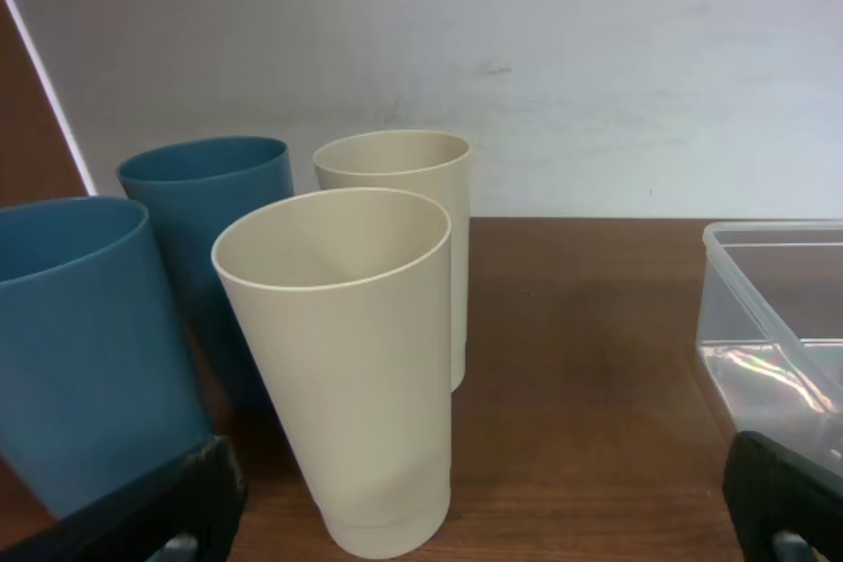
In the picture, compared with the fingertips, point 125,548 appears lower.
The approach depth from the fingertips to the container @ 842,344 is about 10 inches.
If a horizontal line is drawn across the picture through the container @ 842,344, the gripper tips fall below it.
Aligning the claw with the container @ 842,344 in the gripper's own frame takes 11 inches right and 6 inches down.
